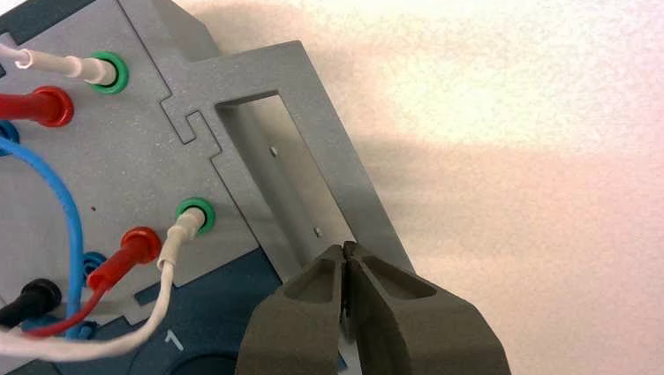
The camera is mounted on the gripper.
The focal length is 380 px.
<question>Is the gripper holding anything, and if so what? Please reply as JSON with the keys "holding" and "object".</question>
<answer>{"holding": false, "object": null}</answer>
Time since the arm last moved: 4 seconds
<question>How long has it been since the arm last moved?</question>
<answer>It has been 4 seconds since the arm last moved.</answer>
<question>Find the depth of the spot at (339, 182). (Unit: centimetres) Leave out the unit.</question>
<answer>13.5</answer>
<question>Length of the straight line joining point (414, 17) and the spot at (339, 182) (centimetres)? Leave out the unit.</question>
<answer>12.1</answer>
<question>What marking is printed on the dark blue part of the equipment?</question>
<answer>A white number 1</answer>
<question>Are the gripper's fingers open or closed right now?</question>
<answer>The gripper looks closed, with its fingertips together.</answer>
